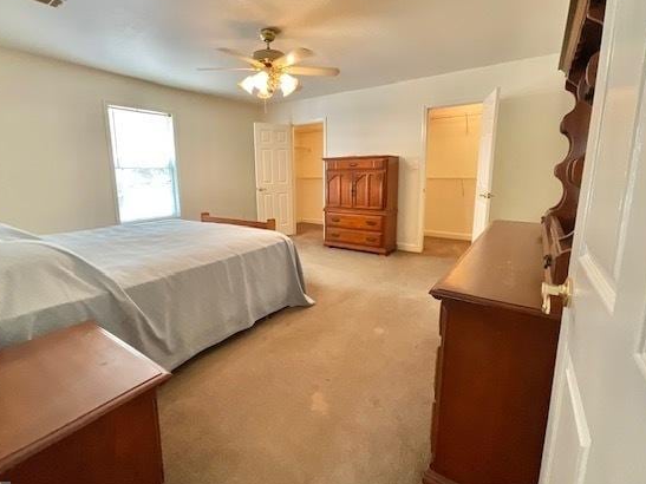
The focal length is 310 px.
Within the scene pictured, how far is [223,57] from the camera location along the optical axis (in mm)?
3220

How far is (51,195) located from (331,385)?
3.66m

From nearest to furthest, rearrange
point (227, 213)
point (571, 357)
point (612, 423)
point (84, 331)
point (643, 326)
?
point (643, 326) < point (612, 423) < point (571, 357) < point (84, 331) < point (227, 213)

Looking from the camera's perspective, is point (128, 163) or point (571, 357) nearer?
point (571, 357)

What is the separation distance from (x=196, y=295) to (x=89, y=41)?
272cm

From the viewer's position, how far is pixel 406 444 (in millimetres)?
1531

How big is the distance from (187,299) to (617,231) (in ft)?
6.66

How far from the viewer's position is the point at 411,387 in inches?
75.2

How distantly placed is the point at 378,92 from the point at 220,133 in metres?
2.64

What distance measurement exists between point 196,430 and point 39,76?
12.7ft

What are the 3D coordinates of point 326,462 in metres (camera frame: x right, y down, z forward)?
(0.01, 0.96, 1.42)

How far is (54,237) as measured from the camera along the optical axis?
8.27 ft

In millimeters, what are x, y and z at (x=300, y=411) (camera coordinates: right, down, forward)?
(-127, 894, 1701)

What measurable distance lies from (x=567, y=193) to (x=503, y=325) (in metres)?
0.73

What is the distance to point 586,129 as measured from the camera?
4.12 ft

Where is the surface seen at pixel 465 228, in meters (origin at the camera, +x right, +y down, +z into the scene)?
(2.43, -0.25, 5.53)

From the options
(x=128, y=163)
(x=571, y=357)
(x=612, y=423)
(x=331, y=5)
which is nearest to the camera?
(x=612, y=423)

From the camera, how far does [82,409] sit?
87 centimetres

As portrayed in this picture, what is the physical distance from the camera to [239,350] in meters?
2.25

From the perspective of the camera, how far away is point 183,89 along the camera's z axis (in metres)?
4.40

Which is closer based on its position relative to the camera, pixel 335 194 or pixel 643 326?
pixel 643 326

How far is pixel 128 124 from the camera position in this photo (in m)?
3.94
